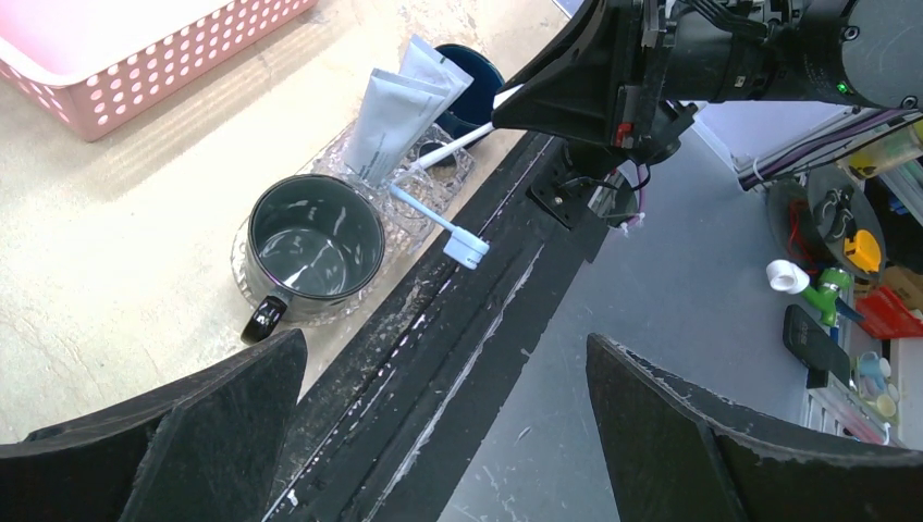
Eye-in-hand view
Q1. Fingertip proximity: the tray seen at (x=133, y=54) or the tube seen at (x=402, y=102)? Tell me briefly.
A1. The tube, it's closer.

